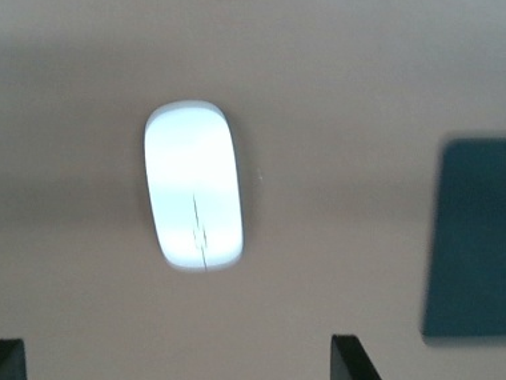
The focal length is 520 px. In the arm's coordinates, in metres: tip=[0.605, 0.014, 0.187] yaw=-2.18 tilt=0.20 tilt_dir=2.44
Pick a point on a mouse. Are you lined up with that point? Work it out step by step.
Mouse: at (189, 155)
Going straight down, the gripper lands at: (201, 169)
Offset right in the picture ≈ -0.007 m
Offset up in the picture ≈ 0.010 m
Picture right, in the arm's axes = (cos(yaw), sin(yaw)) = (cos(-2.18), sin(-2.18)) = (-0.572, -0.820)
Picture up, in the arm's axes = (-sin(yaw), cos(yaw)) = (0.820, -0.572)
Move = offset right * picture right + offset up * picture up = -0.007 * (-0.572, -0.820) + 0.010 * (0.820, -0.572) = (0.012, 0.000) m
Goal = tip + move = (0.605, 0.014) + (0.012, 0.000) = (0.617, 0.014) m
Length of the move = sqrt(0.012^2 + 0.000^2) = 0.012 m
Lined up (within 0.02 m)? 0.012 < 0.02, so yes
